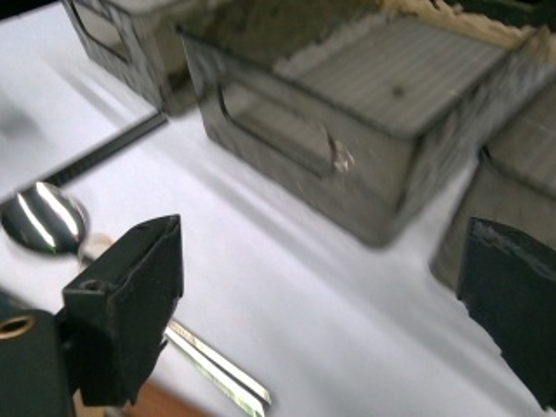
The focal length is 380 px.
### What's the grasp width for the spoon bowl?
around 44 millimeters

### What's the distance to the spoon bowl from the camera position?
around 204 millimeters

